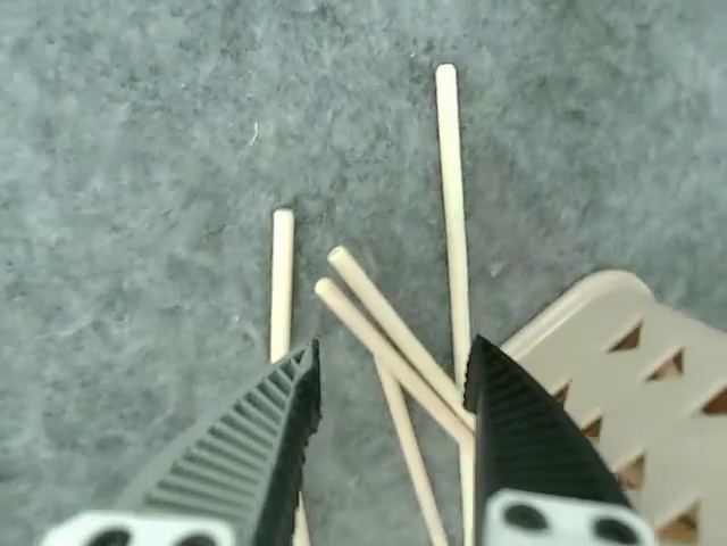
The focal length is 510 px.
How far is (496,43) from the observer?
148 mm

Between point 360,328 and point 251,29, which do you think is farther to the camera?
point 360,328

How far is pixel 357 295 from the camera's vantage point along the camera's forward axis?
0.531 feet

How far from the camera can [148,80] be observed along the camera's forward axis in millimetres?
134

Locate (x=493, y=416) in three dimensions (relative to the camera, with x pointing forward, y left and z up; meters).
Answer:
(0.099, -0.026, -0.027)

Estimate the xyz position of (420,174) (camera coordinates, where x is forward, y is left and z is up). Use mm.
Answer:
(155, -18, 30)

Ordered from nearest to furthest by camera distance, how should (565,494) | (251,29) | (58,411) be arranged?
1. (565,494)
2. (251,29)
3. (58,411)

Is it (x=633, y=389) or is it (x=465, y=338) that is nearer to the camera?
(x=633, y=389)

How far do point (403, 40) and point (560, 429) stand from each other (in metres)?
0.108

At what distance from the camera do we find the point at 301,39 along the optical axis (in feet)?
0.453

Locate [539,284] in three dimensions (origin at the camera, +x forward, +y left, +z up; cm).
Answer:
(17.4, -6.0, -0.3)

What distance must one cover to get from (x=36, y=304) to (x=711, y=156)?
21.6 centimetres

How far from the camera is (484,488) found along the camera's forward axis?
82 millimetres

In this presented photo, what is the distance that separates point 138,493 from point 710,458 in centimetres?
11.4

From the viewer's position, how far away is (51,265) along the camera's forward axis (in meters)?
0.143

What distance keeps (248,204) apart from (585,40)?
0.364ft

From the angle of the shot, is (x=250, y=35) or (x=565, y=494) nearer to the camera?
(x=565, y=494)

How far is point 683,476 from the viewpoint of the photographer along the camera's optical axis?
11.1cm

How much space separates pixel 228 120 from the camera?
140 millimetres

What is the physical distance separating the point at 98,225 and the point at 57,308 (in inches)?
1.08

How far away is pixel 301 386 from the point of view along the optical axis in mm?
113

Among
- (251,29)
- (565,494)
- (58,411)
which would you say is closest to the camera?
(565,494)

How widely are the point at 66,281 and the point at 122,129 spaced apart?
46mm
